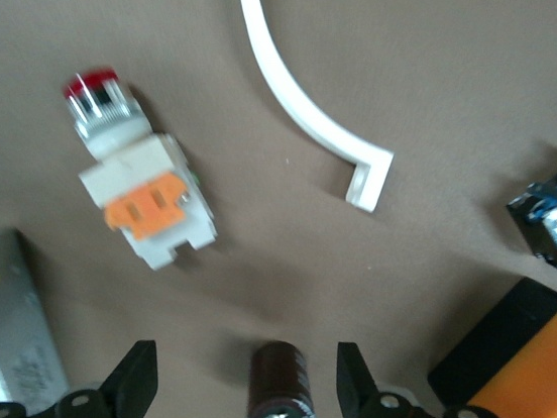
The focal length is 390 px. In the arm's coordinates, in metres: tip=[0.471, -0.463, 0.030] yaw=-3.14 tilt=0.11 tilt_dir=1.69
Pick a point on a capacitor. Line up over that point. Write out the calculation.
Capacitor: at (277, 397)
Spot straight below the gripper: (249, 330)
Offset right in the picture ≈ 0.014 m
Offset up in the picture ≈ -0.012 m
Picture right, in the arm's axes = (cos(yaw), sin(yaw)) = (cos(-3.14), sin(-3.14)) = (-1.000, -0.002)
Picture up, in the arm's axes = (-sin(yaw), cos(yaw)) = (0.002, -1.000)
Move = offset right × picture right + offset up × picture up = 0.014 × (-1.000, -0.002) + (-0.012) × (0.002, -1.000) = (-0.014, 0.012) m
Goal = tip + move = (0.471, -0.463) + (-0.014, 0.012) = (0.457, -0.451) m
Length of the move = √((-0.014)² + 0.012²) = 0.018 m
Lined up to begin with (within 0.02 m)? 0.018 < 0.02, so yes
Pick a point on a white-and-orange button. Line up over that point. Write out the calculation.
White-and-orange button: at (138, 184)
Spot straight below the gripper: (249, 330)
Offset right in the picture ≈ -0.040 m
Offset up in the picture ≈ 0.079 m
Picture right, in the arm's axes = (cos(yaw), sin(yaw)) = (cos(-3.14), sin(-3.14)) = (-1.000, -0.002)
Picture up, in the arm's axes = (-sin(yaw), cos(yaw)) = (0.002, -1.000)
Move = offset right × picture right + offset up × picture up = -0.040 × (-1.000, -0.002) + 0.079 × (0.002, -1.000) = (0.040, -0.079) m
Goal = tip + move = (0.471, -0.463) + (0.040, -0.079) = (0.511, -0.542) m
Length of the move = √(0.040² + (-0.079)²) = 0.089 m
Lined up to begin with (within 0.02 m)? 0.089 ≥ 0.02, so no
